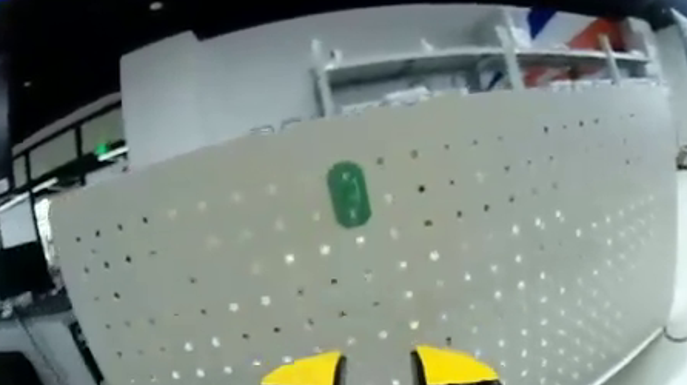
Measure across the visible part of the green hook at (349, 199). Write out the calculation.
True size ≈ 4.7 cm
Opposite edges: (342, 161), (355, 227)
Apparent size = √((355 - 342)² + (227 - 161)²) = 67 px
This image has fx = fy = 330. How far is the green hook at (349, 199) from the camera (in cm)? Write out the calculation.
Depth = focal length × true size / apparent size = 330 × 4.7 / 67 = 23.1 cm
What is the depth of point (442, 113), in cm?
23.8
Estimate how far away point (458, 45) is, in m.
2.876
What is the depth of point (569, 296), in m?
0.276
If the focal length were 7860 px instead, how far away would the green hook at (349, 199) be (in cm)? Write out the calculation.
Depth = focal length × true size / apparent size = 7860 × 4.7 / 67 = 551.4 cm
